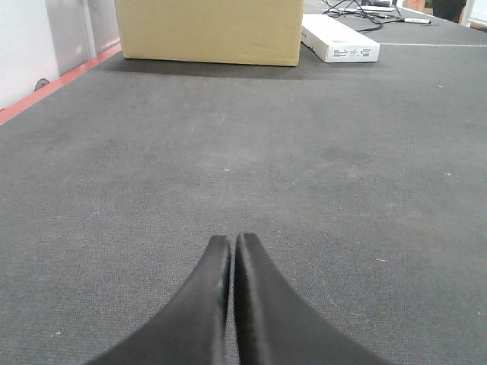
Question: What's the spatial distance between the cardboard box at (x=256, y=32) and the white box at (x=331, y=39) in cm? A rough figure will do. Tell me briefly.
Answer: About 23 cm.

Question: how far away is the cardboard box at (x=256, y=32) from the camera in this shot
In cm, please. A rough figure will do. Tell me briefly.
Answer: Around 92 cm.

